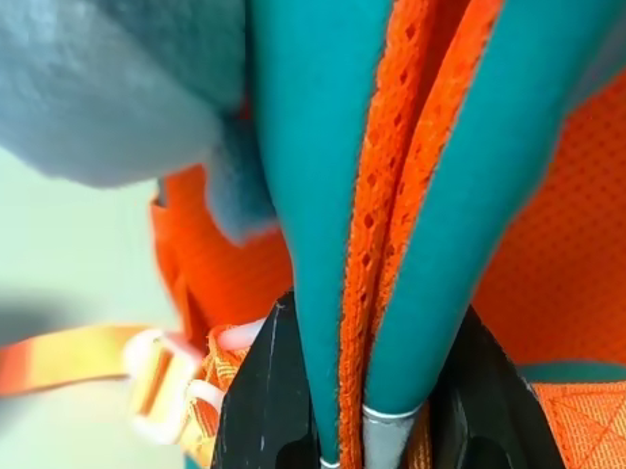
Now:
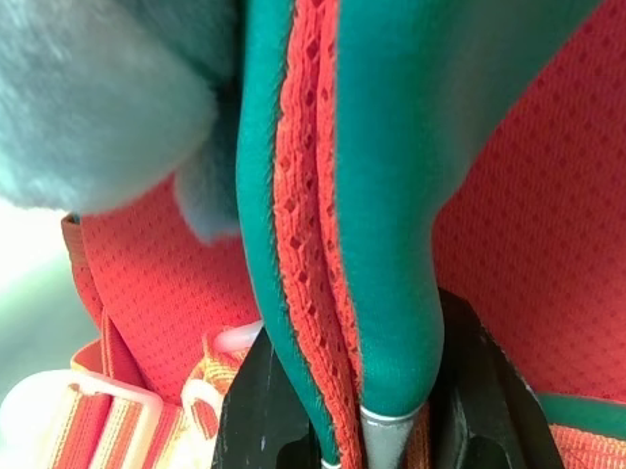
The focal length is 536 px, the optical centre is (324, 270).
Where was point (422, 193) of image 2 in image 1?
moved
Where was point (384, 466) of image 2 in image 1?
moved
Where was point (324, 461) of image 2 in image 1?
moved
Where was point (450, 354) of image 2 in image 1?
on the gripper
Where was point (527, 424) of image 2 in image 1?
on the gripper
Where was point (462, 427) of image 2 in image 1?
on the gripper
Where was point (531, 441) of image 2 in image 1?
on the gripper
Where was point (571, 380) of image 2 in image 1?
out of view
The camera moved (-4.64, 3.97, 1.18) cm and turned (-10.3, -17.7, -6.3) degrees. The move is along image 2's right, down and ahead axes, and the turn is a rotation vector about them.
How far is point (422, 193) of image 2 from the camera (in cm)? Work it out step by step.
Same point in image 1: it moved, so can't triangulate
Depth ≈ 6.2 cm
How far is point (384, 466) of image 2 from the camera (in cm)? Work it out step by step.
Same point in image 1: it moved, so can't triangulate
Depth ≈ 8.5 cm
